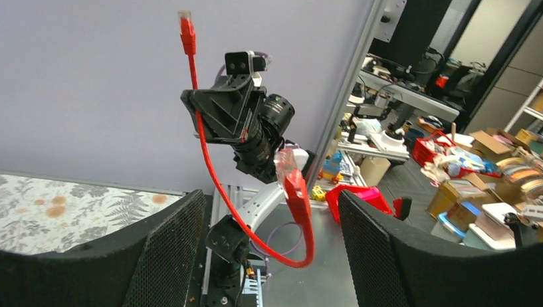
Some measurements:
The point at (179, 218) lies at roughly 111 millimeters from the camera.
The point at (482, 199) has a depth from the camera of 2396 millimeters.
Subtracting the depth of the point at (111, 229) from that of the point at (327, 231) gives 168 millimeters.
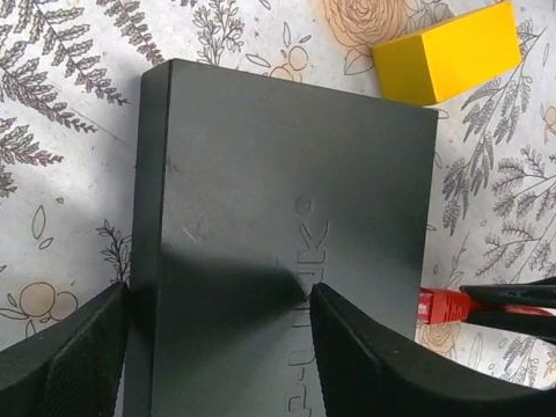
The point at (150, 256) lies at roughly 133 millimeters from the camera.
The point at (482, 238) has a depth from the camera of 238 millimeters.
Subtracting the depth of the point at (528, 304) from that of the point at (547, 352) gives 80 millimeters.
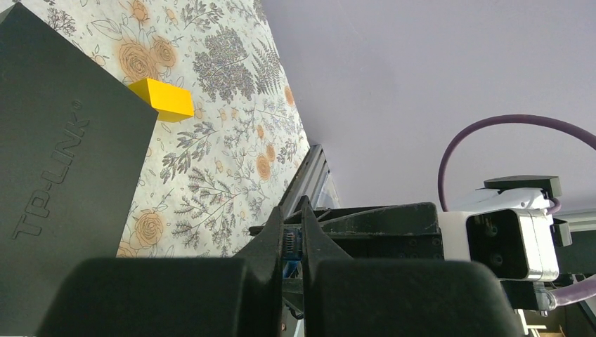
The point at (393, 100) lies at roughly 656 millimeters from the camera.
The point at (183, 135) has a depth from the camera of 298 millimeters.
